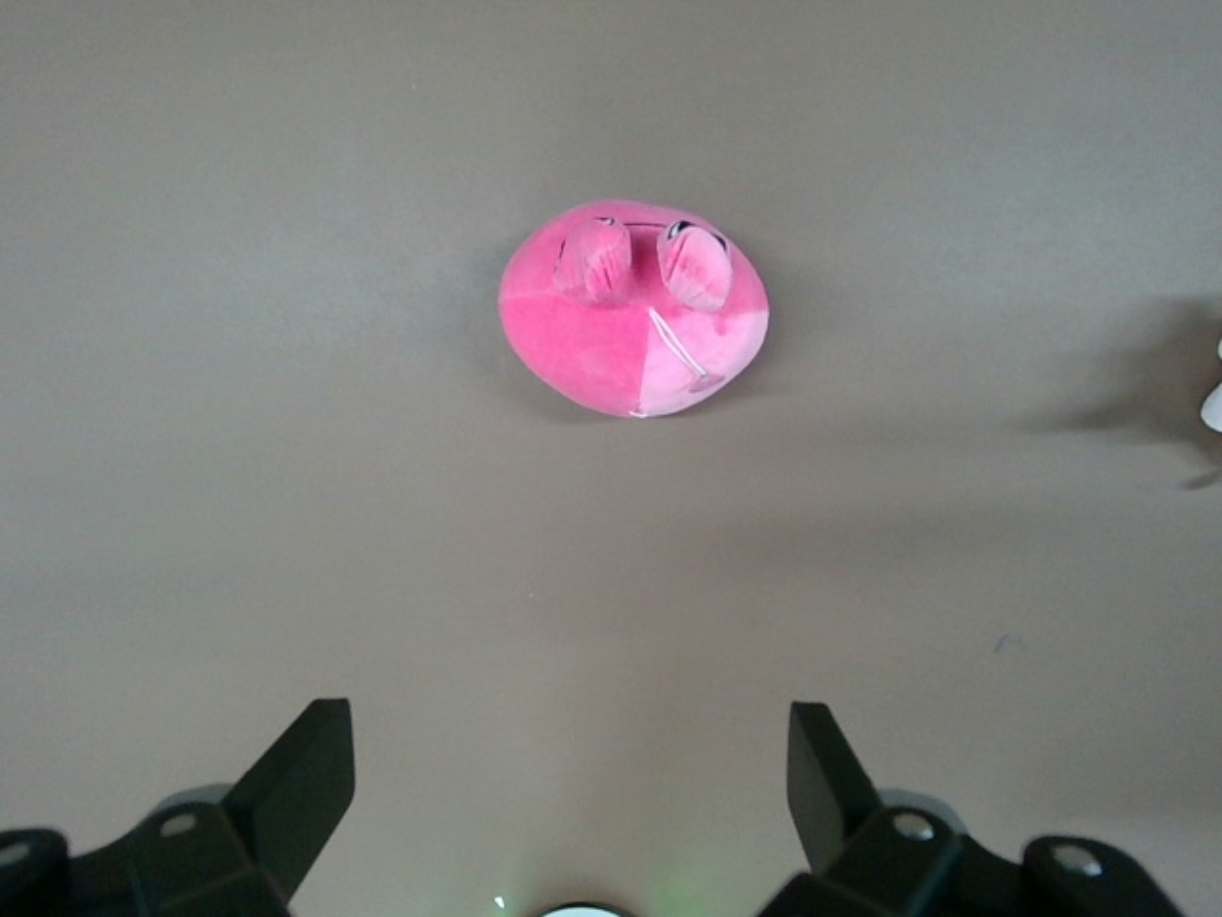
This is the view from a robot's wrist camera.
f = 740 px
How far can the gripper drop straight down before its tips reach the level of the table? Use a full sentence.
The fingertips are 46.1 cm off the table.
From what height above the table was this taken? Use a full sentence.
The lens's height over the table is 61.3 cm.
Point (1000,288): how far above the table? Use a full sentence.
Measured up from the table, point (1000,288) is at 0.0 cm.
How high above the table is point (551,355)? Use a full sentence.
Measured up from the table, point (551,355) is at 10.2 cm.
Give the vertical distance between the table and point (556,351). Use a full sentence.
Measured up from the table, point (556,351) is at 10.9 cm.
